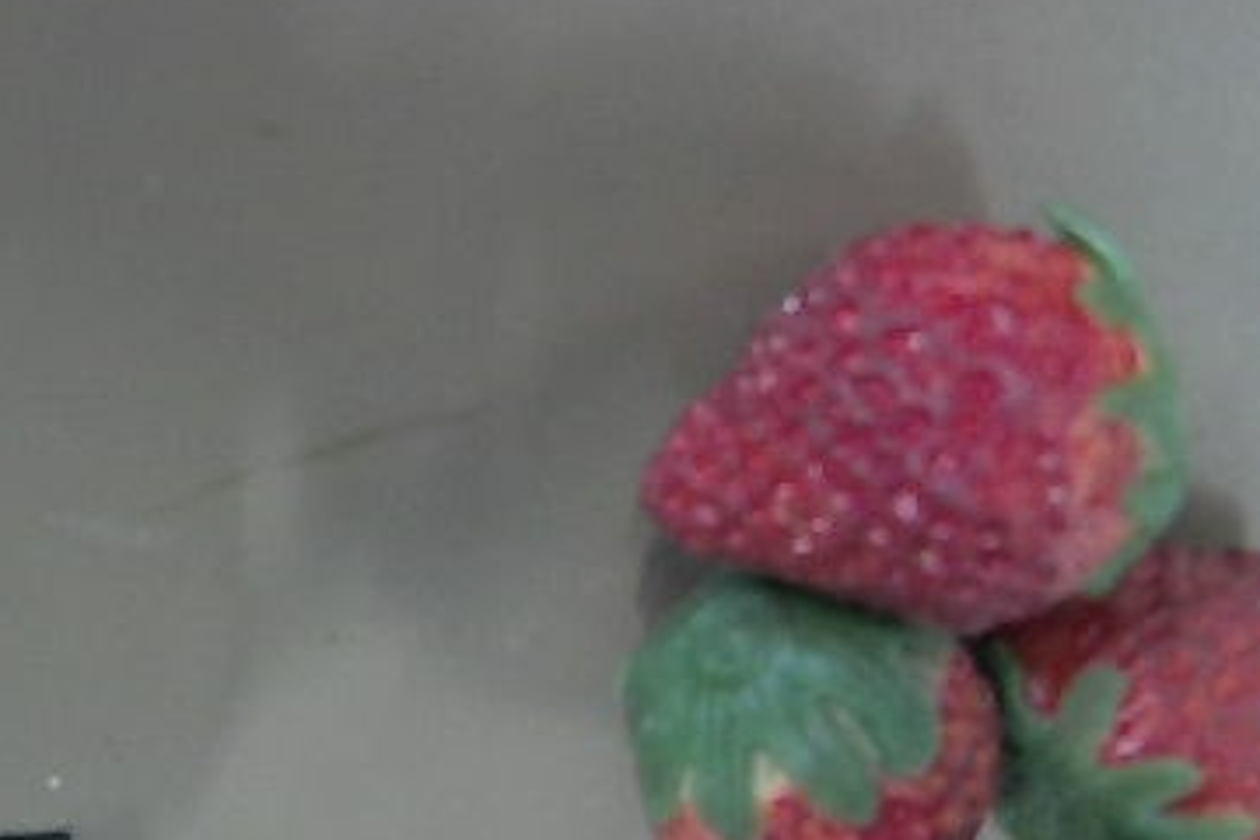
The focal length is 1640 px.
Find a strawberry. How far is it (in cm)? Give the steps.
Location: (943, 432)
Opposite edges: (805, 585), (1125, 266)
Size in the image = √((1125 - 805)² + (585 - 266)²) = 452 px
Actual size ≈ 3.4 cm
Depth = focal length × actual size / size in the image = 1640 × 3.4 / 452 = 12.3 cm
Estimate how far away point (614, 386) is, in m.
0.137
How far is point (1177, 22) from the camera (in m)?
0.125
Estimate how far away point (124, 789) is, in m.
0.158
